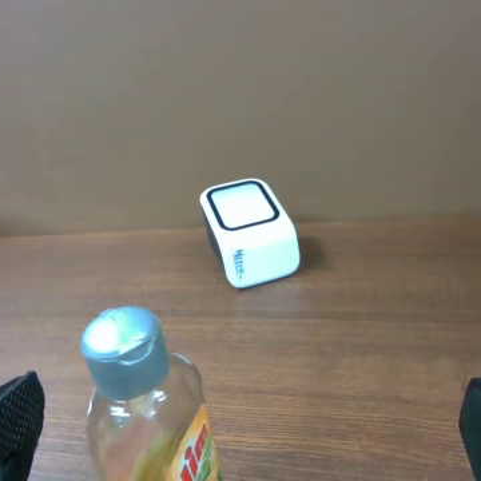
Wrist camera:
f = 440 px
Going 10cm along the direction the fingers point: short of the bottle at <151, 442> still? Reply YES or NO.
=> NO.
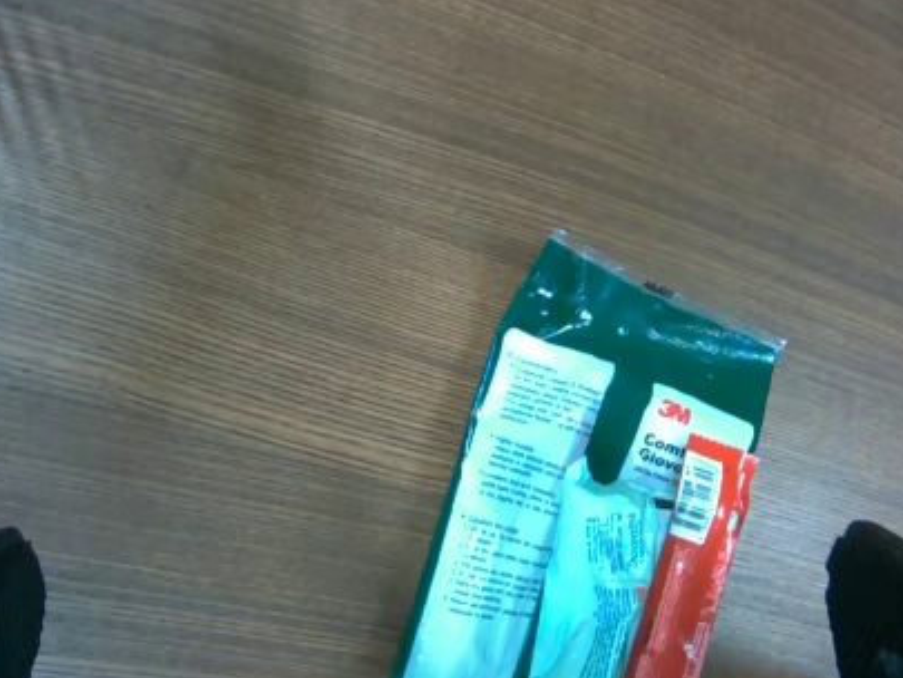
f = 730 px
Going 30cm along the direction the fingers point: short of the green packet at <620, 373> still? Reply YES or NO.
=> NO.
